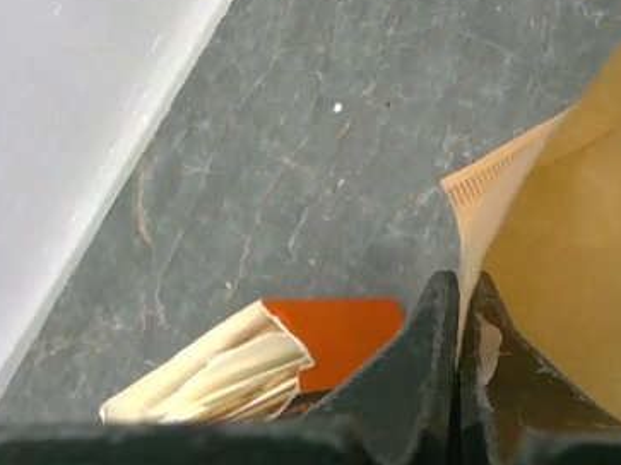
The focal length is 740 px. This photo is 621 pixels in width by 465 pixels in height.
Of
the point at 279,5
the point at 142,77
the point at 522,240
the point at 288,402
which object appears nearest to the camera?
the point at 522,240

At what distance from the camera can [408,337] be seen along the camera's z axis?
0.108 m

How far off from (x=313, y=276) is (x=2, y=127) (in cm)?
26.8

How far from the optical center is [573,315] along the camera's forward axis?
0.139m

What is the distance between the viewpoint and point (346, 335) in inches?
16.57

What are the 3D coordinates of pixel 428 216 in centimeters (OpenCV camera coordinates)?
(7.7, -1.1, 48.0)

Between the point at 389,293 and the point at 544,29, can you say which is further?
the point at 389,293

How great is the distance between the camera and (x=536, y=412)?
0.258ft

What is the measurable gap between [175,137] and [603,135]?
1.745 ft

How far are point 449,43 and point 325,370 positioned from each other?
23.4cm

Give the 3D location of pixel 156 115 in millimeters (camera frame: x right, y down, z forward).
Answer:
(-125, -99, 655)

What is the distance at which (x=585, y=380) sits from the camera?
0.137 metres

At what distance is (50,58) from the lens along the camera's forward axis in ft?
1.965

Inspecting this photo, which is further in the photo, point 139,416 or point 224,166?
point 224,166

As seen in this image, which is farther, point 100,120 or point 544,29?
point 100,120

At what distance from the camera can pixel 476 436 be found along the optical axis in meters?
0.073

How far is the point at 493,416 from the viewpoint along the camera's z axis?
7.8 centimetres

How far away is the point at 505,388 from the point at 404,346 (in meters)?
0.021

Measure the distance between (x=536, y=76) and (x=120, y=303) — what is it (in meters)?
0.393

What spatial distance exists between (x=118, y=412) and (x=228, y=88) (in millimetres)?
273

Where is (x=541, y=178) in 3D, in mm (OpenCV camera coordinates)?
(45, -11, 141)

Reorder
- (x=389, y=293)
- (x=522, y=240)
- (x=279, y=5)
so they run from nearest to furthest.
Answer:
(x=522, y=240) → (x=389, y=293) → (x=279, y=5)

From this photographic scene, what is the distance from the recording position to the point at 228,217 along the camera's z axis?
23.30 inches
